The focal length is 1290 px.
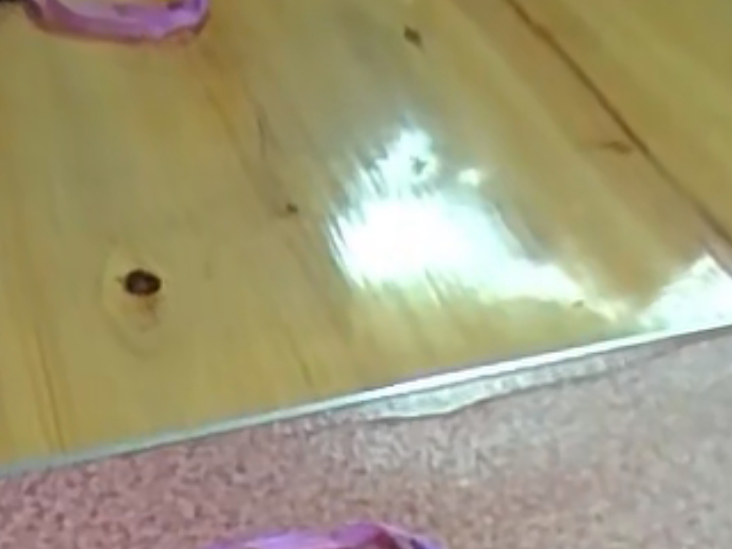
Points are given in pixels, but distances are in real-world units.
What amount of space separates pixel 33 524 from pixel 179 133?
1.148 ft

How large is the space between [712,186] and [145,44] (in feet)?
1.261

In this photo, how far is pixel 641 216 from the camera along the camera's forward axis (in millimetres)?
754

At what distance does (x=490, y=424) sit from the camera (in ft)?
1.747

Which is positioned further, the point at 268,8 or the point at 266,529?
the point at 268,8

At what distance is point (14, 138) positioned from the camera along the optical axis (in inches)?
31.25

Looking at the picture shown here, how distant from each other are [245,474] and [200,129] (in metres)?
0.332

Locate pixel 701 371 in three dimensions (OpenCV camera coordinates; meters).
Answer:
(0.142, 0.042, 0.549)

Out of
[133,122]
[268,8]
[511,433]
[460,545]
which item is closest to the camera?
[460,545]

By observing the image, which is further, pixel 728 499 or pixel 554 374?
pixel 554 374

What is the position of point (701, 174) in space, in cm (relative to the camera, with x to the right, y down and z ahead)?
(19.1, -5.6, 74.4)

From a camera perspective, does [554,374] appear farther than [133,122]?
No

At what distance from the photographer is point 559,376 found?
0.559m

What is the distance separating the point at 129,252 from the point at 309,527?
229 millimetres

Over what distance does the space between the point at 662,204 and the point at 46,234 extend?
0.346m

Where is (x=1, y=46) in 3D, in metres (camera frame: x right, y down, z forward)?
(-0.247, -0.153, 0.877)

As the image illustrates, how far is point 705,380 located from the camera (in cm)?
54.3

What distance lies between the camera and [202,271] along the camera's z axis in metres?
0.660

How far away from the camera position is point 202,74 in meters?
0.845

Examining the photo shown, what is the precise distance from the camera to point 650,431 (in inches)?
20.61

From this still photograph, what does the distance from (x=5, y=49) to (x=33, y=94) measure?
0.057 meters

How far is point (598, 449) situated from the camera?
1.699 feet

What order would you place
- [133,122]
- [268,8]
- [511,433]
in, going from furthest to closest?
[268,8]
[133,122]
[511,433]
